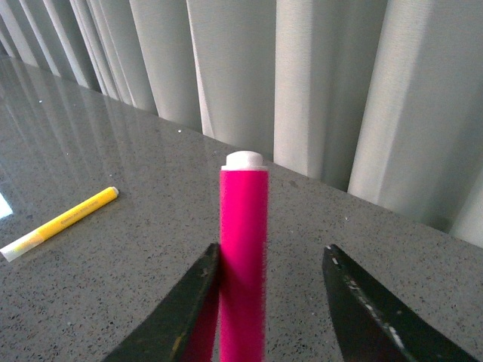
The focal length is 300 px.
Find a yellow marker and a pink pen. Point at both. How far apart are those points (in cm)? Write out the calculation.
Yellow marker: at (71, 216), depth ≈ 34.7 cm
Pink pen: at (244, 177), depth ≈ 8.9 cm
Gap in the image plane ≈ 20.3 cm
Depth gap = 34.7 − 8.9 = 25.8 cm
Total distance = √(gap in the image plane² + depth gap²) = √(20.3² + 25.8²) = 32.8 cm
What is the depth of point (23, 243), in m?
0.315
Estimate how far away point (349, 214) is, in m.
0.344
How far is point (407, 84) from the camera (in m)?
0.258
